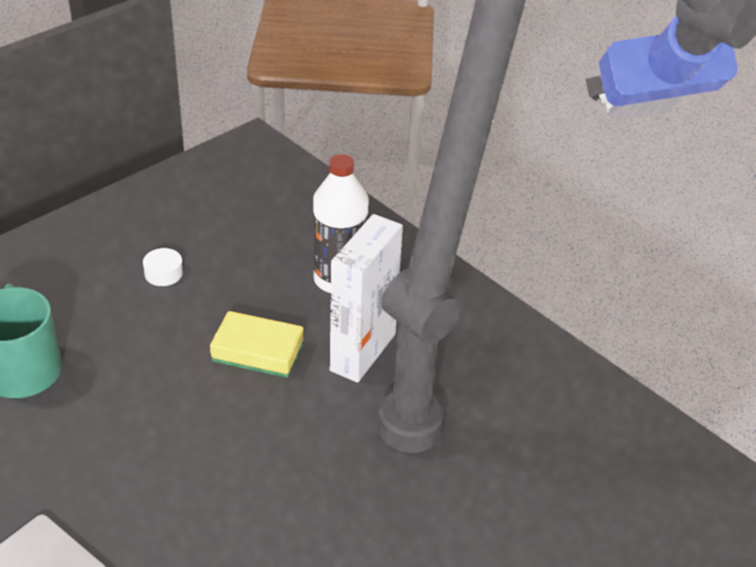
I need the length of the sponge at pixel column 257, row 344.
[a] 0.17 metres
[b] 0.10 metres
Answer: [b] 0.10 metres
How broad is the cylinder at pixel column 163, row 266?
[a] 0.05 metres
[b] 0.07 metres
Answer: [a] 0.05 metres
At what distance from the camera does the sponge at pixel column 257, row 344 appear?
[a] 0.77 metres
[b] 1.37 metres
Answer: [b] 1.37 metres
